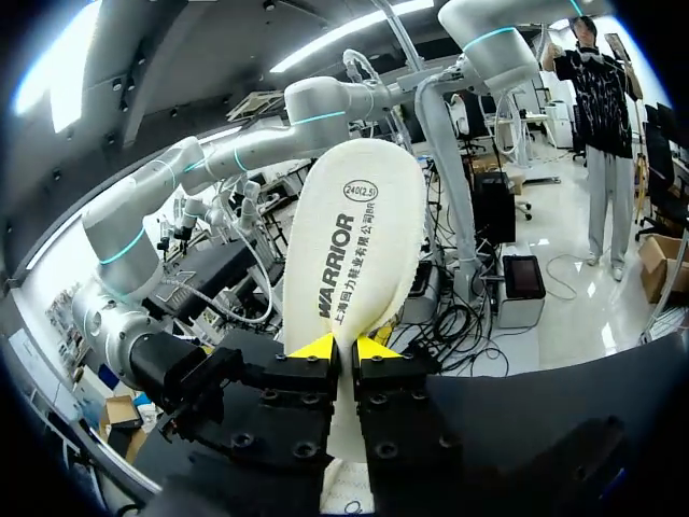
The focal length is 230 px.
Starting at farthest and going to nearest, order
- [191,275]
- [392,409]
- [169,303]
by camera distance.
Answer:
1. [191,275]
2. [169,303]
3. [392,409]

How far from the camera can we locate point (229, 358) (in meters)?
0.18

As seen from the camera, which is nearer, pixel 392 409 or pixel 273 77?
pixel 392 409

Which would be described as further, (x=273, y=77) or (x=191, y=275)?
(x=273, y=77)

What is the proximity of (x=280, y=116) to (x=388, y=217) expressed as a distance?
7.11 m

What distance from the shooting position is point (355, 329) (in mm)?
104

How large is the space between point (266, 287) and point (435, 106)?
1451mm

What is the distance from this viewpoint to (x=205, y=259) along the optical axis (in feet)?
4.89

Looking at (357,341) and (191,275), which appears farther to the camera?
(191,275)

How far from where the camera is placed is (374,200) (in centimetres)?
10.5

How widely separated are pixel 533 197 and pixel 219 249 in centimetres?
307.6

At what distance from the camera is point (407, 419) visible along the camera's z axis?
5.4 centimetres

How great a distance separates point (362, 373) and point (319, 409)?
0.072ft

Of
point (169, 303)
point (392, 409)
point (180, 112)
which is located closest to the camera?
point (392, 409)

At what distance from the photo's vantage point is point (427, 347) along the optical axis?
98.9cm

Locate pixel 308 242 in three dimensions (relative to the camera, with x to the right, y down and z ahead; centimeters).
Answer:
(-1.9, -0.5, 11.3)

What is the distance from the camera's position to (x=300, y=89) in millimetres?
365

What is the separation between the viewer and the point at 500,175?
114.1 centimetres

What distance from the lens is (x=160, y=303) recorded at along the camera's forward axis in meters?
1.02

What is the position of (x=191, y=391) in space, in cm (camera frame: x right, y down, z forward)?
(-12.8, 11.4, 12.8)

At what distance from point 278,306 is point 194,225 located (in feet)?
2.67

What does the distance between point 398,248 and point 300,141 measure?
41.8cm

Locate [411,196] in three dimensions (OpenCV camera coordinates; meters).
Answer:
(0.030, -0.026, 0.100)
